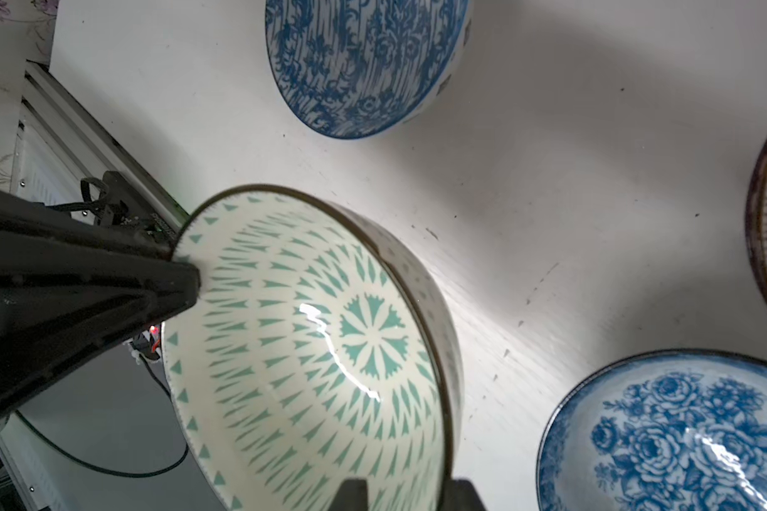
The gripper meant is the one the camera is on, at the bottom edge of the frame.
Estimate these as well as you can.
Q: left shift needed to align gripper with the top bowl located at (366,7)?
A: yes
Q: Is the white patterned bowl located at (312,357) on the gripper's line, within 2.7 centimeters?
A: no
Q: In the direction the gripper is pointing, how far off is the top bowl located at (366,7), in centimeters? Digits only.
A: 21.3
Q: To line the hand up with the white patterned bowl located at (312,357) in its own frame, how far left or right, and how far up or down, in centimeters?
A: left by 3.5, then down by 2.2
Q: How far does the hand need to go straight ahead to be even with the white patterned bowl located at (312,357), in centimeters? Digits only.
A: 7.6
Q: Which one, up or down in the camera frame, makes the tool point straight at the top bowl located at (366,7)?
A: up
